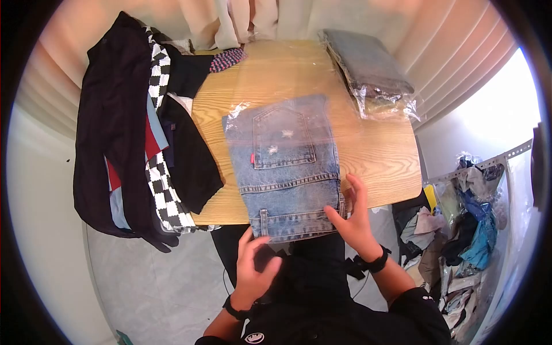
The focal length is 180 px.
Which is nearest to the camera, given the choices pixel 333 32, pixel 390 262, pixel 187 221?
pixel 390 262

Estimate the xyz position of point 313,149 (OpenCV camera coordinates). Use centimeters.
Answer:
(7.5, -3.6, 37.6)

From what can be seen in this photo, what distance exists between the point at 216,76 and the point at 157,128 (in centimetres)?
23.8

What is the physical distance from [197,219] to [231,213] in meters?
0.08

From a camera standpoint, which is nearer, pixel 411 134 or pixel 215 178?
pixel 215 178

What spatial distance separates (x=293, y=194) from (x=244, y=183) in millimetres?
98

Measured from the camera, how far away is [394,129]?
44.4cm

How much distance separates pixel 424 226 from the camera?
0.83 metres

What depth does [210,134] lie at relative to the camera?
41.1 centimetres

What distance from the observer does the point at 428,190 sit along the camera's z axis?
94.6cm

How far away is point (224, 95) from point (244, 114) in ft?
0.41

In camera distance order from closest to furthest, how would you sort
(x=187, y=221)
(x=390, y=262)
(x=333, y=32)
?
(x=390, y=262), (x=187, y=221), (x=333, y=32)

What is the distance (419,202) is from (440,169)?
921 mm

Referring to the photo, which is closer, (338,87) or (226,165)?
(226,165)

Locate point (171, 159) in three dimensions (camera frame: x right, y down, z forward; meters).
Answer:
(-0.260, -0.016, 0.372)

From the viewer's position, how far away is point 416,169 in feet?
1.38

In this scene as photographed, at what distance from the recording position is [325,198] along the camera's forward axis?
1.101ft

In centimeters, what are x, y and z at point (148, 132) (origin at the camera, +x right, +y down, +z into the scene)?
(-33.0, -8.6, 35.0)

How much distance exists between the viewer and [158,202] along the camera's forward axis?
1.093ft

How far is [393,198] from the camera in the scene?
0.39m

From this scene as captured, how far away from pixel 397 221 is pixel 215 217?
1.20m

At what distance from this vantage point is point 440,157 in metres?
1.28

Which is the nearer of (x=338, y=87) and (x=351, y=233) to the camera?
(x=351, y=233)
